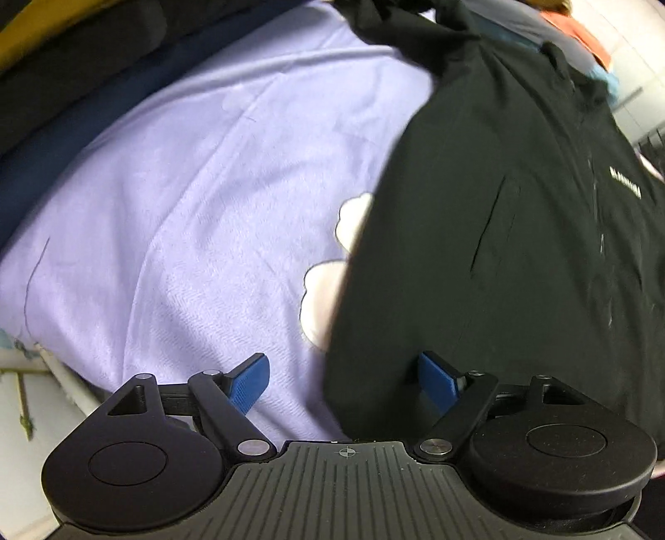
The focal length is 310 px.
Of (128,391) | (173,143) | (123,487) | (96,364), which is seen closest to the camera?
(123,487)

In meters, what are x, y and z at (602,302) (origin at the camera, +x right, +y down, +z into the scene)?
(0.277, 0.024, 0.248)

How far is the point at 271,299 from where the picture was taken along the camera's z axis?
19.2cm

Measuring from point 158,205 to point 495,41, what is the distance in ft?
1.83

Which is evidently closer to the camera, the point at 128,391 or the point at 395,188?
the point at 128,391

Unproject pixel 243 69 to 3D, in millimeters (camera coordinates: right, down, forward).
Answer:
(-97, -206, 242)

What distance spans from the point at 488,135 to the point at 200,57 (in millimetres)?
300

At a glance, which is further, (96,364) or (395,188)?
(395,188)

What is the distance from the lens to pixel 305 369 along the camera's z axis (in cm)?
18.3

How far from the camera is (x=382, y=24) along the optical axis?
282mm

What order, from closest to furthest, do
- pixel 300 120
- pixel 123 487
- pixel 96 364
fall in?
pixel 123 487, pixel 96 364, pixel 300 120

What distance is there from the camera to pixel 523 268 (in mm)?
229

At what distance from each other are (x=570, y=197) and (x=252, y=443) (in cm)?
38.1

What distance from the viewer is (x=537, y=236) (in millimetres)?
243

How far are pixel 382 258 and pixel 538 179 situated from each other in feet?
0.70

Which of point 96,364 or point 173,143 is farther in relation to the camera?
point 173,143

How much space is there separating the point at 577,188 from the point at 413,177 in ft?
0.85

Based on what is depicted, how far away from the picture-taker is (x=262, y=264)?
200 millimetres

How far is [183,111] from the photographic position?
21.8cm

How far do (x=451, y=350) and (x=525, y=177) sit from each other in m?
0.20

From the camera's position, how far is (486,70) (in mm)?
308

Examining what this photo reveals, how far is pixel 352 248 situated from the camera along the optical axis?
0.722ft

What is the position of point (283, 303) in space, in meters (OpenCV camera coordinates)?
(-0.037, 0.015, 0.193)
